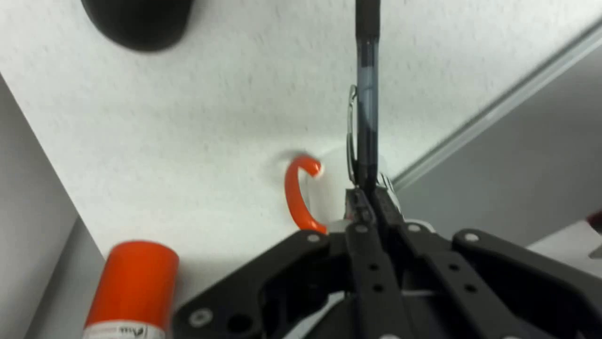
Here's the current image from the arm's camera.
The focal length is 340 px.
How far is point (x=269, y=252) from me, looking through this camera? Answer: 4.4 in.
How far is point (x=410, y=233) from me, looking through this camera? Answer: 4.9 in.
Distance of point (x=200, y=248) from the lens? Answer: 17.1 in.
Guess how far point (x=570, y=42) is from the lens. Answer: 10.4 in.
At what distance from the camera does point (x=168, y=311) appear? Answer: 15.7 in.
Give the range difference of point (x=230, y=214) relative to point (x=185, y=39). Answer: 5.8 in.
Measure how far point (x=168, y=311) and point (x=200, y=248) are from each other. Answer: 3.1 in.
